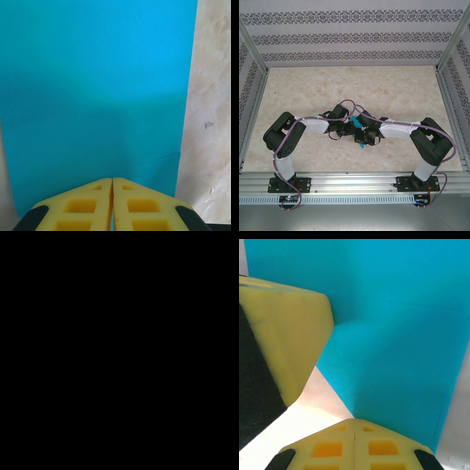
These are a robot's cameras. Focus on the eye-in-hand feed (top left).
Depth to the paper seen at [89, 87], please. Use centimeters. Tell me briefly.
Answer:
About 7.5 cm from the camera.
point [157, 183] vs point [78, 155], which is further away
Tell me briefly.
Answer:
That's point [157, 183].
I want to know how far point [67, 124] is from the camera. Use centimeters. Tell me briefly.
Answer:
I'd estimate 7.2 cm.
